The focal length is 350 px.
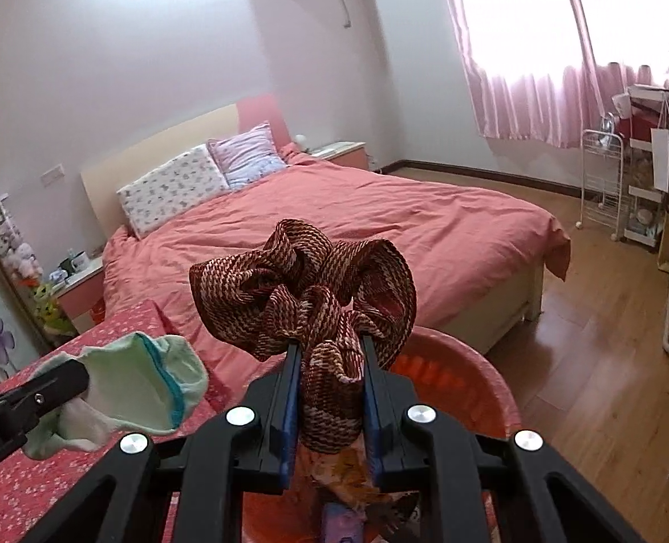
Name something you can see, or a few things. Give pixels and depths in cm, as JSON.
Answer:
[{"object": "orange basket", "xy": [469, 391], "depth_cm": 31.0}, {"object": "maroon scrunchie", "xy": [309, 284], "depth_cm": 12.3}]

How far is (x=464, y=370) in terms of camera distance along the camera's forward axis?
0.311m

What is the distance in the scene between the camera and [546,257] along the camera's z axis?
1.059 metres

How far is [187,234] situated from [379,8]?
245.0cm

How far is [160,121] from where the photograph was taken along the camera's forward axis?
201.5 cm

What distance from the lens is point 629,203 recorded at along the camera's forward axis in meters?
1.356

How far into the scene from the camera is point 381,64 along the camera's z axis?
2735mm

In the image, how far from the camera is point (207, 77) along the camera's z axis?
6.840 ft

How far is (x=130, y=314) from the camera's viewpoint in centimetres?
53.3

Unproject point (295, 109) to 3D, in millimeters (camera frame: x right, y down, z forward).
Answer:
(-299, -1248, 2512)

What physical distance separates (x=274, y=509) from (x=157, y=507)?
328mm

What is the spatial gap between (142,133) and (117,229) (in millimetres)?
668

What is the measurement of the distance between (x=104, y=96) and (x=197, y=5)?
0.919 meters

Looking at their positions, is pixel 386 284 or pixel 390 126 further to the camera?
pixel 390 126

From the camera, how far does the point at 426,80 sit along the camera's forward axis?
2471 mm

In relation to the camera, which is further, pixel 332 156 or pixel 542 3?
pixel 332 156

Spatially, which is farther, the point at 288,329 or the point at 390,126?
the point at 390,126

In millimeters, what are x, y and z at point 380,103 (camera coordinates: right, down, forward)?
(410, -1495, 2886)
